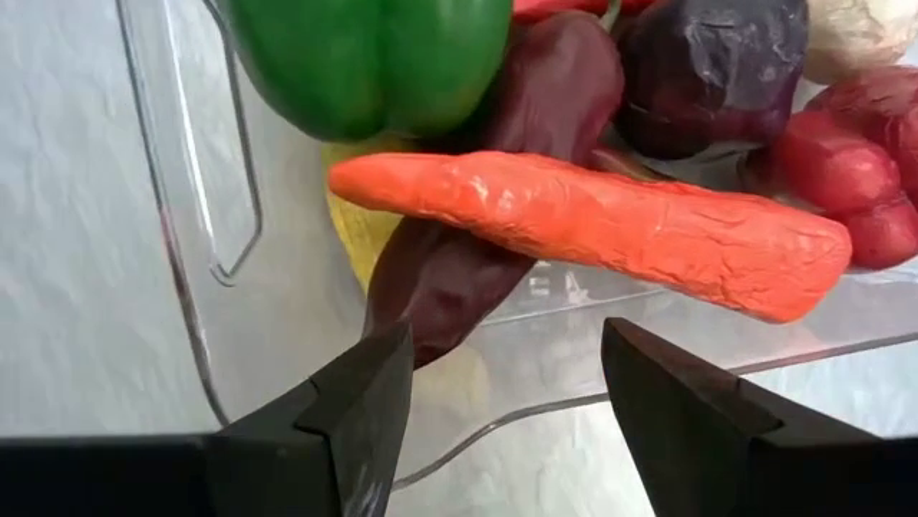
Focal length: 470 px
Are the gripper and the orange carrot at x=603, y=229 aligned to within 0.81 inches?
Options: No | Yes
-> No
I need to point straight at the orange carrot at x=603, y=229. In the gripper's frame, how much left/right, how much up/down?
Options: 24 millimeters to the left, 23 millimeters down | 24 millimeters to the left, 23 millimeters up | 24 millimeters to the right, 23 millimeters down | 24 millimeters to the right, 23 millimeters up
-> 24 millimeters to the right, 23 millimeters up
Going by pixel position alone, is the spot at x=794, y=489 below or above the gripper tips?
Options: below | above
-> below
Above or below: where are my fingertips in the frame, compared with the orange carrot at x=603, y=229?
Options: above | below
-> below
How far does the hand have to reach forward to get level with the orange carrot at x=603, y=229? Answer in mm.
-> 15 millimeters.
